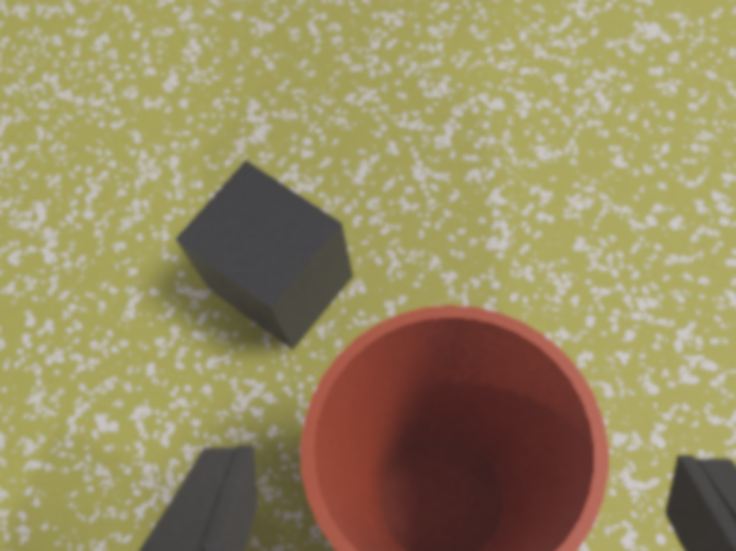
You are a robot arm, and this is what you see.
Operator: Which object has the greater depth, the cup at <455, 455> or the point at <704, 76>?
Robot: The point at <704, 76>
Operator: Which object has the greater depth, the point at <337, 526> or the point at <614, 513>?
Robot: The point at <614, 513>
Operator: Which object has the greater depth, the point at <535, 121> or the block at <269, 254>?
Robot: The point at <535, 121>
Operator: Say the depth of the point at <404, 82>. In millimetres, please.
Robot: Around 316 millimetres
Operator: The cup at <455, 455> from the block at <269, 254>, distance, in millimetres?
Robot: Around 91 millimetres
